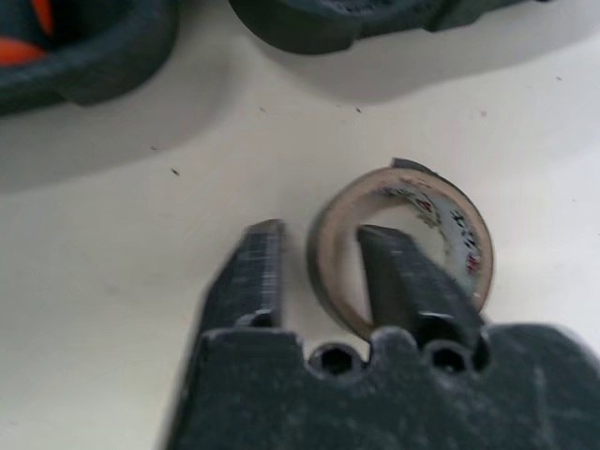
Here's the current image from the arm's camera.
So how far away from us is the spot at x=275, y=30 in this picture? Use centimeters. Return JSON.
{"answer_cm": 10.4}

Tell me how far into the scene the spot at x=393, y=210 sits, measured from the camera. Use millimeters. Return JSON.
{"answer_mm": 119}

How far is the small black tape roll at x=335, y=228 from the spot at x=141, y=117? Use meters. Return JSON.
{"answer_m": 0.064}

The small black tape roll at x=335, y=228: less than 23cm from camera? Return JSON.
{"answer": true}

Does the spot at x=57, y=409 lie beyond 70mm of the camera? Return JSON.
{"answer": true}

